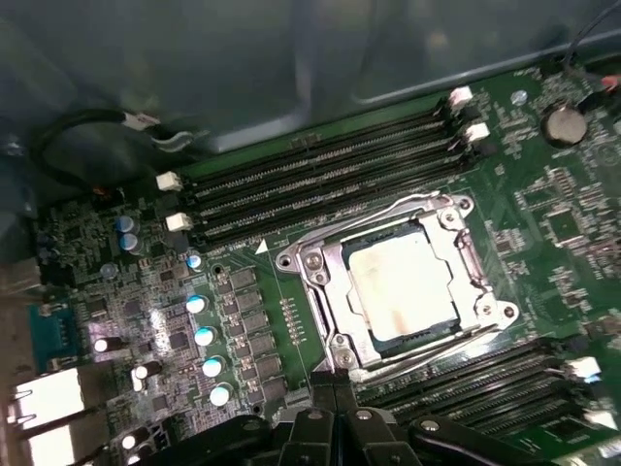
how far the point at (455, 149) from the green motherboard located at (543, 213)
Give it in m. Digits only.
0.056
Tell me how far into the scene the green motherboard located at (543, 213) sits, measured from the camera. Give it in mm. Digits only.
194
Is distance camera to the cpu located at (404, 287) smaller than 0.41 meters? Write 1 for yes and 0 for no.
1
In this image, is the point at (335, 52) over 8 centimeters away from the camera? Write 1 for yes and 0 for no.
1
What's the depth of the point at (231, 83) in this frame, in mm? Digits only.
152
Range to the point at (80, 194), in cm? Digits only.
19.1
